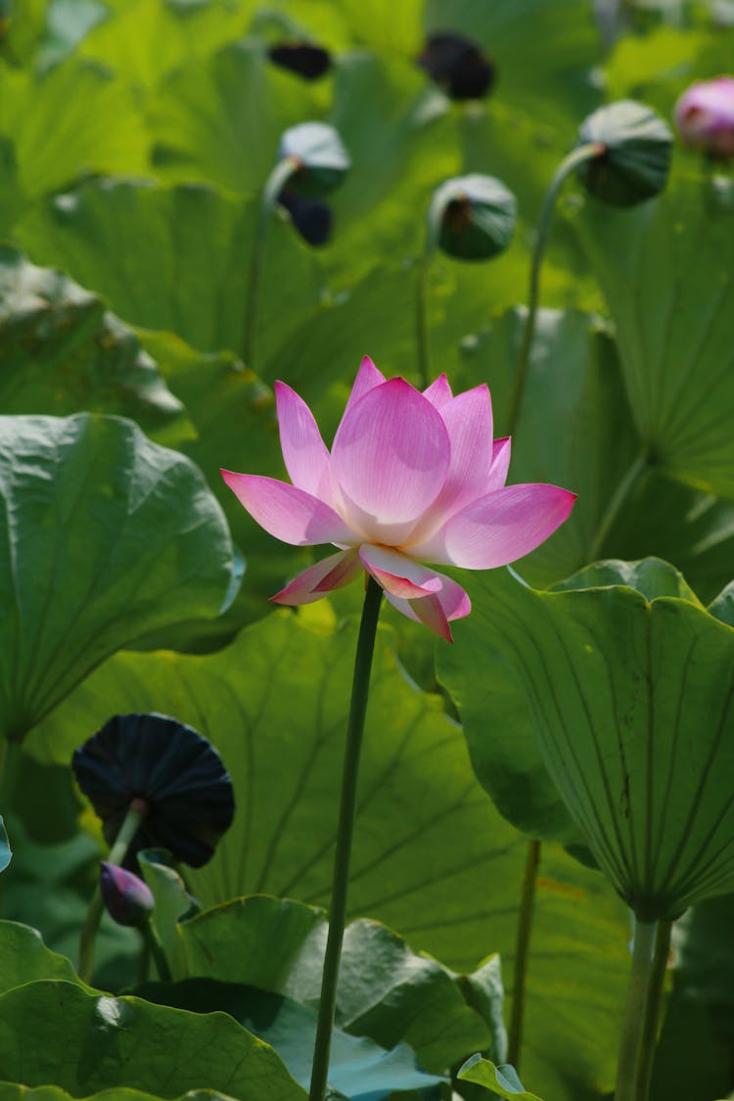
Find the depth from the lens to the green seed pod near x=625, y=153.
186 cm
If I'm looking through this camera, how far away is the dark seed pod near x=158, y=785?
139 cm
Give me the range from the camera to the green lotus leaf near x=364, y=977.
139 cm
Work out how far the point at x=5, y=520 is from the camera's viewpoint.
148 cm
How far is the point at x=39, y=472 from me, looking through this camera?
149 cm
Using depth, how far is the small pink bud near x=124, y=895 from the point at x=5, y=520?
31 cm
